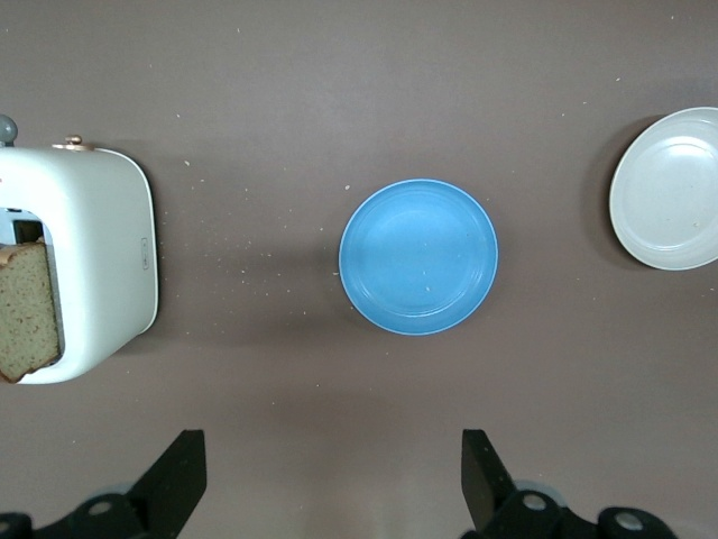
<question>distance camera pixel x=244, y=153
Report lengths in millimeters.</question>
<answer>Roughly 528 mm from the viewpoint.</answer>
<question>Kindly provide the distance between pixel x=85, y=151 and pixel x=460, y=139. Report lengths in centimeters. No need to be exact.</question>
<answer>43 cm</answer>
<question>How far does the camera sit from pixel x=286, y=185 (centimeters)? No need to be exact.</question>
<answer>It's 54 cm away.</answer>
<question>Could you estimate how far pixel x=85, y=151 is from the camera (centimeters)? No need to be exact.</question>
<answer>Looks like 48 cm.</answer>
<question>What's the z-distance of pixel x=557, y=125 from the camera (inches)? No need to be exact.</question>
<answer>21 in or so.</answer>
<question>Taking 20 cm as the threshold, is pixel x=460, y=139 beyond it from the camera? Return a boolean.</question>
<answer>true</answer>
